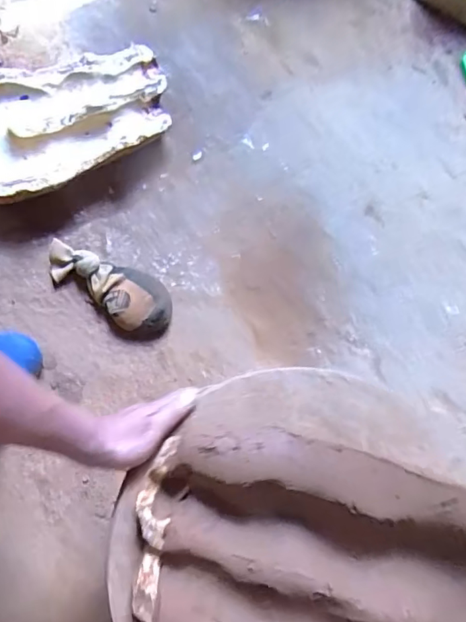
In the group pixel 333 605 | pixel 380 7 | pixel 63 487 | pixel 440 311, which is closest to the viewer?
pixel 333 605

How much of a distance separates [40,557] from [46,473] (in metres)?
0.128

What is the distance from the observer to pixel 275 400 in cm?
53.8

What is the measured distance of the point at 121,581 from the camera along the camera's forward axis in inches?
17.34

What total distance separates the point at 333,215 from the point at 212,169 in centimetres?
22.2

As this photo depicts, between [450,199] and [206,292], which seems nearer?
[206,292]

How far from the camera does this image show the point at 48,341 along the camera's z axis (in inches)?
29.44

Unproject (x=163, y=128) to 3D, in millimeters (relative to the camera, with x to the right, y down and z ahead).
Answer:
(-132, -294, 843)

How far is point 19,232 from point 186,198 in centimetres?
29.4

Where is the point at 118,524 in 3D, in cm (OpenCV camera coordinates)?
(-11.8, 21.5, 45.8)

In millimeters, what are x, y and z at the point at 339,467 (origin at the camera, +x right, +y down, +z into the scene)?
(84, 143, 459)

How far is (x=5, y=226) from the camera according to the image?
779mm

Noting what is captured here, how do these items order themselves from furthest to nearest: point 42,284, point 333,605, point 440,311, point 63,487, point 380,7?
point 380,7, point 440,311, point 42,284, point 63,487, point 333,605

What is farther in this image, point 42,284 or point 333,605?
point 42,284

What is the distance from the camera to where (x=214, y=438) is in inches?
17.91

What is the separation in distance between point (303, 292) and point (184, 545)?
1.760ft

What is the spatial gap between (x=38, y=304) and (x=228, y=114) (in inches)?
18.94

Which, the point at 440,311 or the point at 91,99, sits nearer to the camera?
the point at 91,99

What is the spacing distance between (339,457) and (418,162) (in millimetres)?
692

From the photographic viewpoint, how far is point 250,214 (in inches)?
35.38

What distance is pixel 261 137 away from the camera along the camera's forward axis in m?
0.953

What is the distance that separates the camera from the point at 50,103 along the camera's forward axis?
2.642ft

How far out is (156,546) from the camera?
0.423 m
